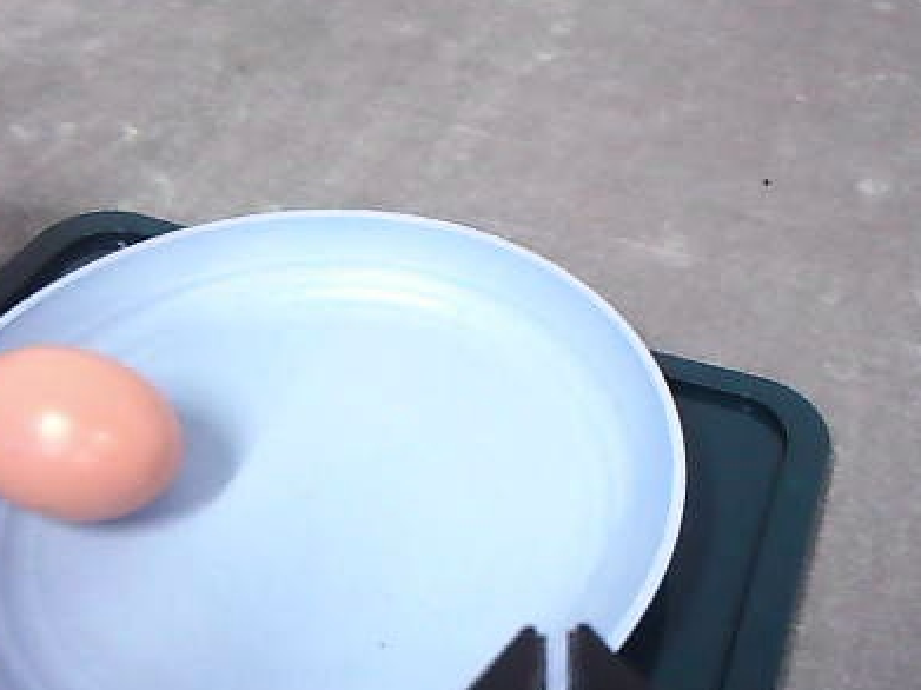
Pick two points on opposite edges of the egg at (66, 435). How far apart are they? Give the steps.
Actual size ≈ 4.2 cm
Edge pixels: (47, 514), (87, 352)
Size in pixels = √((87 − 47)² + (514 − 352)²) = 167 px
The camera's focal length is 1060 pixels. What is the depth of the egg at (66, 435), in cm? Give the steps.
Depth = focal length × actual size / size in pixels = 1060 × 4.2 / 167 = 26.7 cm
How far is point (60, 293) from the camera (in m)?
0.310
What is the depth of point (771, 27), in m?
0.491
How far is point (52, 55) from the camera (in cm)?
45.8
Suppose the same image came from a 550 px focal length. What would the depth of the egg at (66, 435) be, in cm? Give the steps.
Depth = focal length × actual size / size in pixels = 550 × 4.2 / 167 = 13.8 cm
